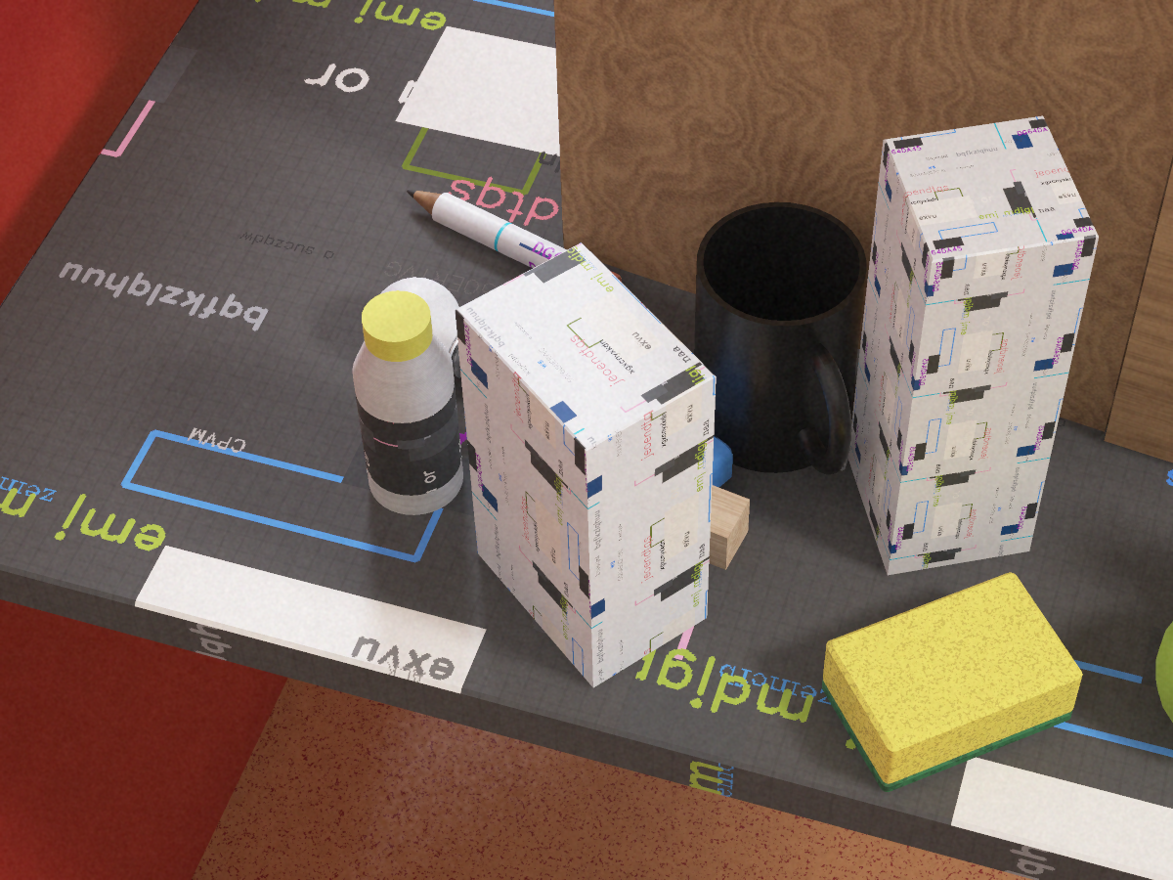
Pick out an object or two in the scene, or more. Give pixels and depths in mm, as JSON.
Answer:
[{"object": "box", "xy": [966, 339], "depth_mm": 925}, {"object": "sponge", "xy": [949, 681], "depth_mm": 967}]

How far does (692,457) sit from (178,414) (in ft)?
0.99

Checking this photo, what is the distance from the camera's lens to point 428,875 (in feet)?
5.84

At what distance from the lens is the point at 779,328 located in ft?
3.29

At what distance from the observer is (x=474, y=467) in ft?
3.29

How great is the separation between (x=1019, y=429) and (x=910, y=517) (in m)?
0.07

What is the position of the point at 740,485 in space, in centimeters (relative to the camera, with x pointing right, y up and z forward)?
(7.2, -2.1, 107.9)

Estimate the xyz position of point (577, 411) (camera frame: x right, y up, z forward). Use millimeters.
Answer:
(-4, 11, 892)

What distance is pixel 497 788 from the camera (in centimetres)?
182.8

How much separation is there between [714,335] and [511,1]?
1.146 ft

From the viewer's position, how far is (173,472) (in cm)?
109.1

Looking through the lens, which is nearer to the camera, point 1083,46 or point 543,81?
point 1083,46

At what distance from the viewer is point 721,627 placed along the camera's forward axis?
1.03 metres

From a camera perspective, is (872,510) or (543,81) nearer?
(872,510)

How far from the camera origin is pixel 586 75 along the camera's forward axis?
3.531 feet

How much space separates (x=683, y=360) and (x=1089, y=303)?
231mm

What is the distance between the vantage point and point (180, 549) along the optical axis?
1062 millimetres
